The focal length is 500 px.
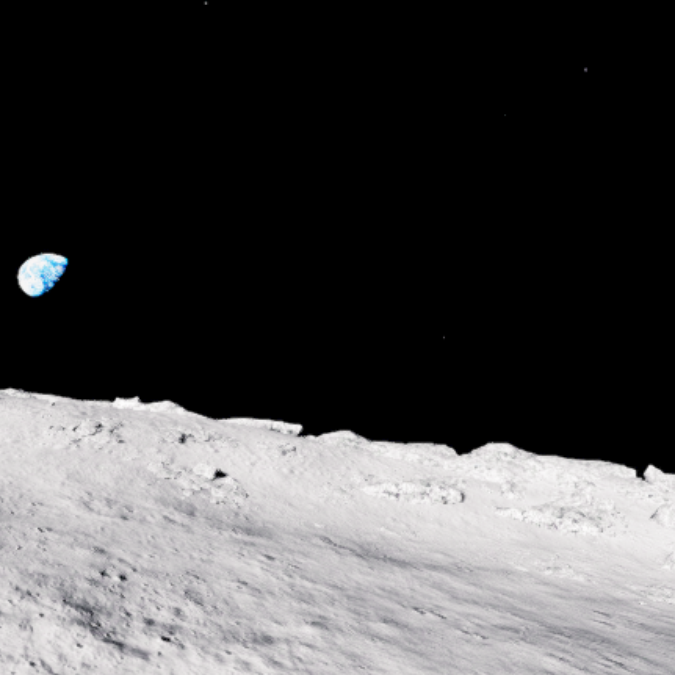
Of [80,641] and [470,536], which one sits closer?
[80,641]

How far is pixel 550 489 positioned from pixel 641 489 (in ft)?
39.0

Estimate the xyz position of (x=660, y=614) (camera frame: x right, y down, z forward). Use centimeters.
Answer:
(2446, 2118, 3488)

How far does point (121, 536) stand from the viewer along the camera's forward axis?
106ft

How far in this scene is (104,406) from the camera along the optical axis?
3000 inches

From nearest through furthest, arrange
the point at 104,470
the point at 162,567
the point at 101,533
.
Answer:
1. the point at 162,567
2. the point at 101,533
3. the point at 104,470

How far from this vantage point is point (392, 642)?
2245 cm

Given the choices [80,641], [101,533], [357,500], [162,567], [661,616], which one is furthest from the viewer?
[357,500]

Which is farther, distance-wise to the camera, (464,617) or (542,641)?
(464,617)

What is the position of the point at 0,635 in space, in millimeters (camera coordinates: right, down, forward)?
(-12302, 11113, 19056)

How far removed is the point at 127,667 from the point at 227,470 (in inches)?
1454

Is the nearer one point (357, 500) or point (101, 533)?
point (101, 533)

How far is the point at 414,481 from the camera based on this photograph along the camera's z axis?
194ft

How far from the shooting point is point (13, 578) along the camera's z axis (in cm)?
2362

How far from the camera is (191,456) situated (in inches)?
2199

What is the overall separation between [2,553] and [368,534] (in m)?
29.8

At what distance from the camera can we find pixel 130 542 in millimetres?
31362

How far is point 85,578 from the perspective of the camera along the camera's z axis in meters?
25.0

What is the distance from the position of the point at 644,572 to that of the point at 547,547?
29.0 ft

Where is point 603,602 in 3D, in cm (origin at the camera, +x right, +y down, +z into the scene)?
(2077, 2080, 3629)

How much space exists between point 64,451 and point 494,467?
5316 cm

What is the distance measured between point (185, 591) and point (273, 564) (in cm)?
738

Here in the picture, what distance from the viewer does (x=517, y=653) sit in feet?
73.2
